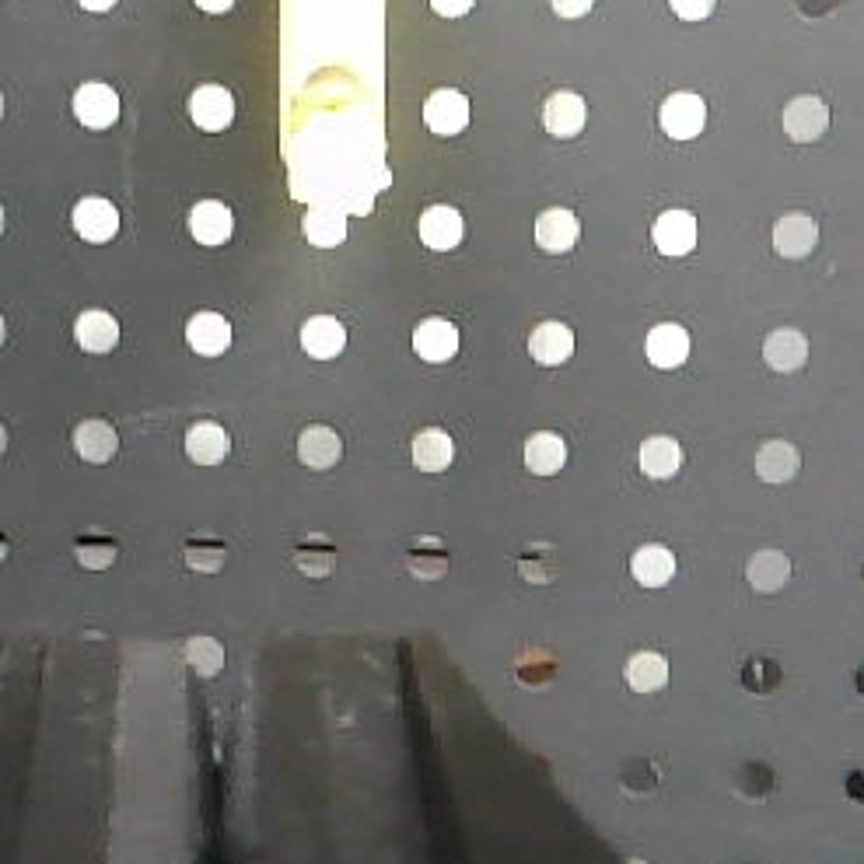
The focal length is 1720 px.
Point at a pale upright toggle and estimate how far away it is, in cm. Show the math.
Location: (330, 26)
Endpoints: (280, 21), (385, 23)
Span in the image = √((385 − 280)² + (23 − 21)²) = 105 px
Physical span ≈ 1.4 cm
Depth = focal length × physical span ÷ span in the image = 1720 × 1.4 ÷ 105 = 22.9 cm
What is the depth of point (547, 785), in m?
0.09
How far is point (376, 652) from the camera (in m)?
0.11
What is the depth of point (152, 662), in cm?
10.6
